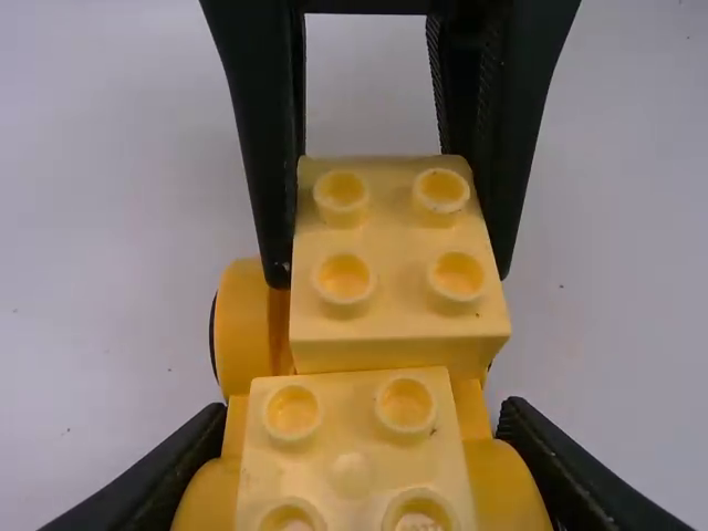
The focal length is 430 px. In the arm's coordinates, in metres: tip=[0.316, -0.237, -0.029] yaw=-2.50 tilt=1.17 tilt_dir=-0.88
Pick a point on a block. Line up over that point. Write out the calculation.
Block: at (350, 450)
Spot straight below the gripper: (365, 426)
Gap right in the picture ≈ 0.001 m
Gap up in the picture ≈ -0.016 m
Picture right, in the arm's axes = (cos(yaw), sin(yaw)) = (cos(-2.50), sin(-2.50)) = (-0.801, -0.598)
Picture up, in the arm's axes = (-sin(yaw), cos(yaw)) = (0.598, -0.801)
Move = gap right * picture right + gap up * picture up = 0.001 * (-0.801, -0.598) + (-0.016) * (0.598, -0.801) = (-0.010, 0.012) m
Target = tip + move = (0.316, -0.237) + (-0.010, 0.012) = (0.306, -0.225) m
Length of the move = sqrt((-0.010)^2 + 0.012^2) = 0.016 m
Lined up before the move (within 0.02 m)? 0.016 < 0.02, so yes
